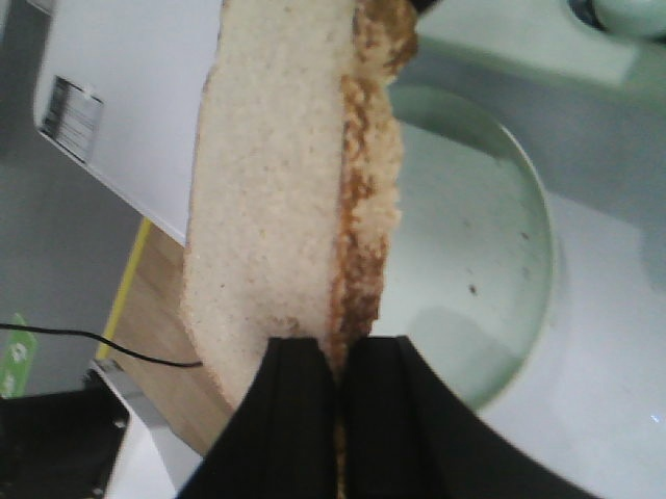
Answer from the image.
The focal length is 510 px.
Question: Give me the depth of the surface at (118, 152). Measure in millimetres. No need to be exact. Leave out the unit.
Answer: 513

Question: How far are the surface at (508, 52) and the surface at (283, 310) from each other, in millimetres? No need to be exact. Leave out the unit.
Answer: 160

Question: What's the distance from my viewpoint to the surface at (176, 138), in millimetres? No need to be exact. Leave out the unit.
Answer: 455

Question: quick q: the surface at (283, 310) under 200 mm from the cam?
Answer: Yes.

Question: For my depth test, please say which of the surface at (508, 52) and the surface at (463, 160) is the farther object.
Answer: surface at (463, 160)

